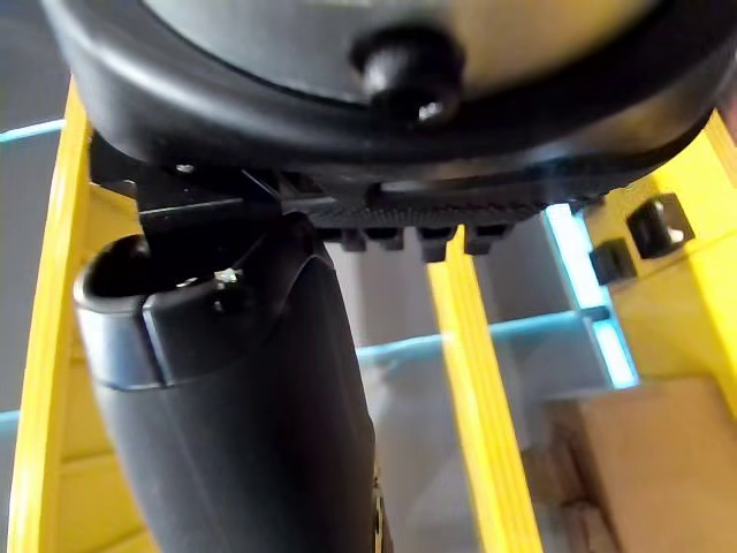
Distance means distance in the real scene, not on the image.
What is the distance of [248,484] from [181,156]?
58 mm

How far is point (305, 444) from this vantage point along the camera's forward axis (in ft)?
0.216

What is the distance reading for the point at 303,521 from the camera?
6.7 cm

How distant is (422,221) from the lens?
0.089m

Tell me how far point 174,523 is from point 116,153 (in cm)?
6.8

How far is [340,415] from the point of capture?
0.073 metres

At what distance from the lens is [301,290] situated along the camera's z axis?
0.065 metres

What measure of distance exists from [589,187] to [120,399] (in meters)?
0.092

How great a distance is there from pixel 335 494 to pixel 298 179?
0.065 m

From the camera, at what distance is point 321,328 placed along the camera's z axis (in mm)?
67

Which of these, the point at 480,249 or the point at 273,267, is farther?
the point at 480,249

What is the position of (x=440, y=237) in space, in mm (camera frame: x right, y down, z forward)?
(19, -13, 103)

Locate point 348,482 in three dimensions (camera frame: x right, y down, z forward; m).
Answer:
(-0.006, 0.044, 0.076)

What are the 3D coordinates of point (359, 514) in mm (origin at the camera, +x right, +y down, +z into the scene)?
(-3, 54, 80)

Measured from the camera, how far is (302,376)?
64mm

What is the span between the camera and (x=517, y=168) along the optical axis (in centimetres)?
6.1

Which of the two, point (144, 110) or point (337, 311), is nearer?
point (144, 110)

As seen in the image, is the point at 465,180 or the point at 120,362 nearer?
the point at 120,362

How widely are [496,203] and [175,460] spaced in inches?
3.08

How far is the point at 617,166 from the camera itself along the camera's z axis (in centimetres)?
6.3
